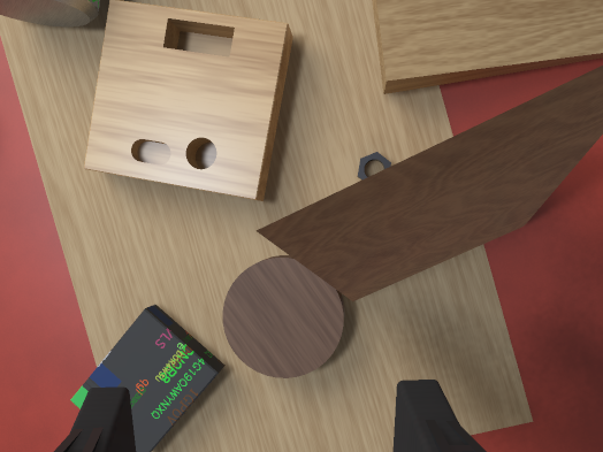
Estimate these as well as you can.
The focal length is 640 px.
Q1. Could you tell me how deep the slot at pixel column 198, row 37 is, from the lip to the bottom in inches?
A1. 0.9 inches

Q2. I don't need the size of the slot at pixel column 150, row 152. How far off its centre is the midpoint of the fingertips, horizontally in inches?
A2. 4.6 inches

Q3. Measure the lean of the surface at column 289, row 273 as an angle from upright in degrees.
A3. 90°

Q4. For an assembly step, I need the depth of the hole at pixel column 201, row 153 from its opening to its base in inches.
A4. 0.8 inches

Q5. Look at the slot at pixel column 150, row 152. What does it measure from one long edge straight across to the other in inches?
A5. 0.5 inches

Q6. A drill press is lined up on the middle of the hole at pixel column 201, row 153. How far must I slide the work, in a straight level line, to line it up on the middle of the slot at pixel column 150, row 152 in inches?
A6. 1.1 inches

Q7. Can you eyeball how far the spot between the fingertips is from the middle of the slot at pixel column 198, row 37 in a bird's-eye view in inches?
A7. 5.8 inches

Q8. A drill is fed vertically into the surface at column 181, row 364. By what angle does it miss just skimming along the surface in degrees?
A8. 90°

